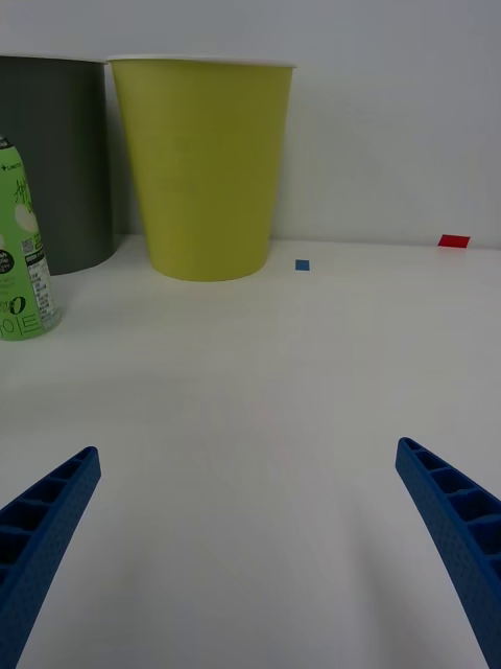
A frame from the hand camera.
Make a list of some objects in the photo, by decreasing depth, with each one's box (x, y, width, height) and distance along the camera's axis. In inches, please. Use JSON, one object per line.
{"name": "red square", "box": [437, 234, 34, 15], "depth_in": 25.0}
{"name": "blue square", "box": [295, 259, 15, 12], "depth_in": 22.0}
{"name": "dark gray bucket", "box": [0, 55, 114, 219], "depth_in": 16.2}
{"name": "yellow bucket", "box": [111, 56, 182, 225], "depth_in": 16.1}

